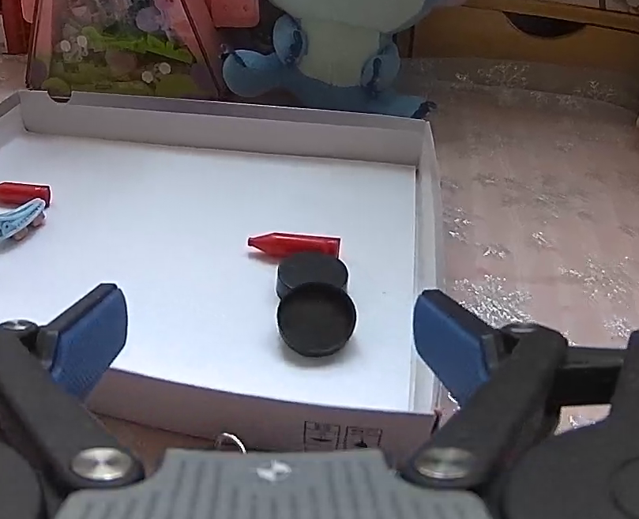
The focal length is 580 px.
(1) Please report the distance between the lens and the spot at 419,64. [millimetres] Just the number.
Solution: 466
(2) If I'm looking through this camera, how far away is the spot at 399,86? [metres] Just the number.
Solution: 0.448
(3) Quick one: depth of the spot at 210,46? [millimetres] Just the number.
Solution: 424
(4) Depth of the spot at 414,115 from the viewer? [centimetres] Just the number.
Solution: 39.9
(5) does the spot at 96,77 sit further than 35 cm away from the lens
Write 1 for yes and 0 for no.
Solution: 1
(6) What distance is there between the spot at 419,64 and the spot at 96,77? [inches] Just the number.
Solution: 10.6
